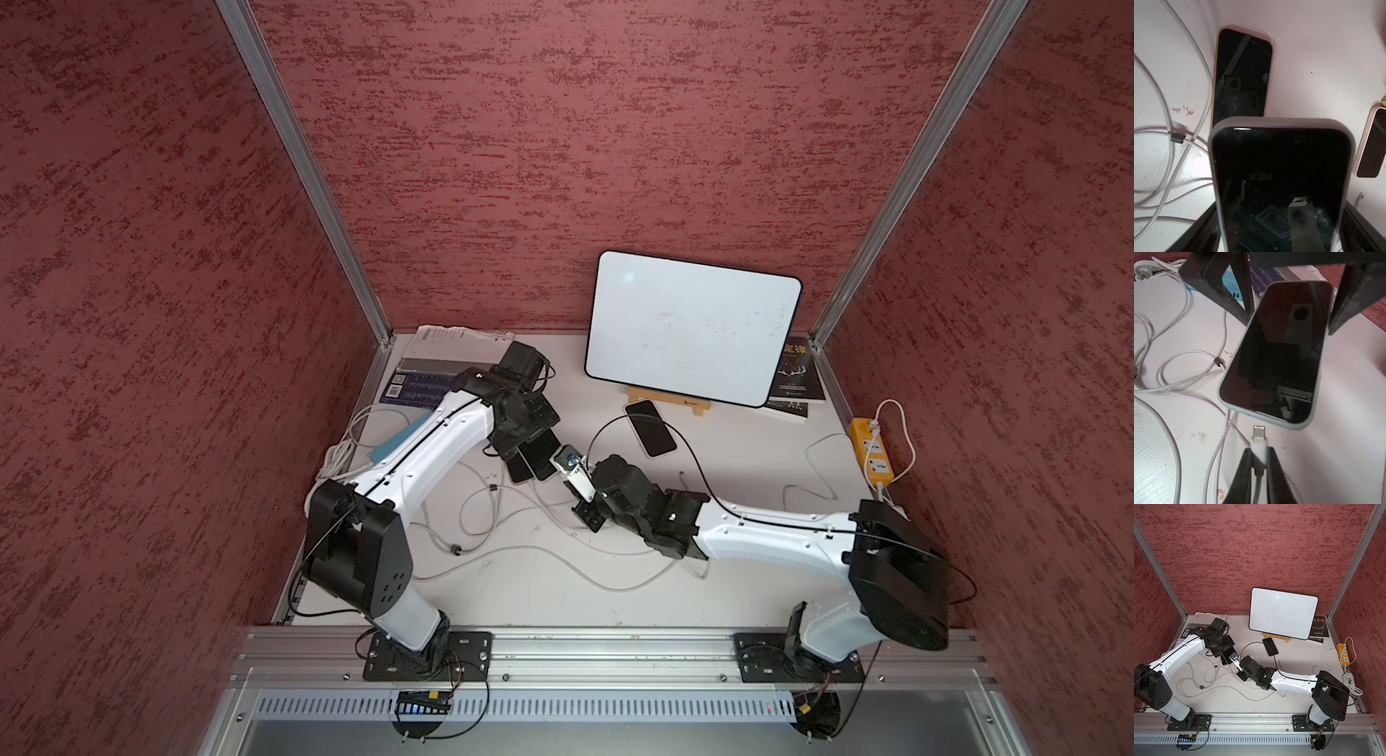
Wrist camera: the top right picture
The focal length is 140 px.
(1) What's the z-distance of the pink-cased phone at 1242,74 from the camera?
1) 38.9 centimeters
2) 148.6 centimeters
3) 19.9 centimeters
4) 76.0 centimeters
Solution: 3
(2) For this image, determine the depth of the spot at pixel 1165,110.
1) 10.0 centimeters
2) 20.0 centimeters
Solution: 2
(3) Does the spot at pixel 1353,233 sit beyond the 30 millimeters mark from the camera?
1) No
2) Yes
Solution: 2
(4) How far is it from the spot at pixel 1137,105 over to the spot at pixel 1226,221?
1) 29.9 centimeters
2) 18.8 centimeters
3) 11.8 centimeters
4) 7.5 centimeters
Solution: 2
